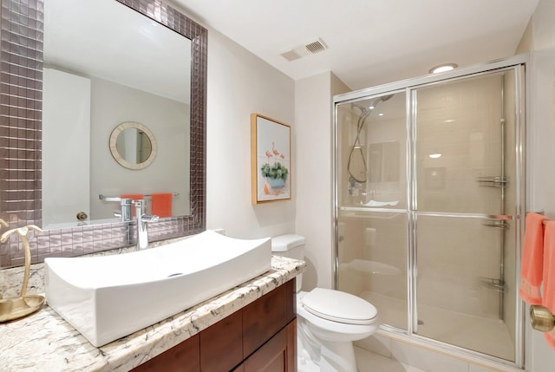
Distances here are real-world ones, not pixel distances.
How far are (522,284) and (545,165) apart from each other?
2.06 feet

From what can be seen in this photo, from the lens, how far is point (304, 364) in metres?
1.83

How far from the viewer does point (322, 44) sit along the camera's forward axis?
1768 mm

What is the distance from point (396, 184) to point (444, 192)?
0.36 metres

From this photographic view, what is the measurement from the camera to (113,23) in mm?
1126

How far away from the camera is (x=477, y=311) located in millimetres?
2039

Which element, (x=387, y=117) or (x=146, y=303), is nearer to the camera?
(x=146, y=303)

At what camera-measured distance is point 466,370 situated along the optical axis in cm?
166

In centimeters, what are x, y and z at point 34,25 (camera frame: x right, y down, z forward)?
(-87, -58, 91)

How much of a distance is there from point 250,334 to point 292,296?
0.30m

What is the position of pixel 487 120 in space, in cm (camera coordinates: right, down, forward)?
(158, -49, 190)

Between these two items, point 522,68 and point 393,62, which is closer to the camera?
point 522,68

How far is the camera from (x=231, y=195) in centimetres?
170

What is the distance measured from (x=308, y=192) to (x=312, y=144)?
17.1 inches

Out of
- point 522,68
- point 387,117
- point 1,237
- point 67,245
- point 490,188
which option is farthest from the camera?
point 387,117

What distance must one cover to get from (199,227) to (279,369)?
81cm

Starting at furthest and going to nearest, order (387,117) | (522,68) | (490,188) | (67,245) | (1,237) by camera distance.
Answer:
1. (387,117)
2. (490,188)
3. (522,68)
4. (67,245)
5. (1,237)

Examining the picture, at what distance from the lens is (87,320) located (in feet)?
1.93

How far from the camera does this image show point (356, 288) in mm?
2379

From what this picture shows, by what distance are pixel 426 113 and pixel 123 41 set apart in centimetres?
209

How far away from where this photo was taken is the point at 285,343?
107 cm

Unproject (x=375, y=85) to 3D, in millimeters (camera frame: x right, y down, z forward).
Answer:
(979, -1010, 2539)

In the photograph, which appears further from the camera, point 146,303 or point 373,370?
point 373,370
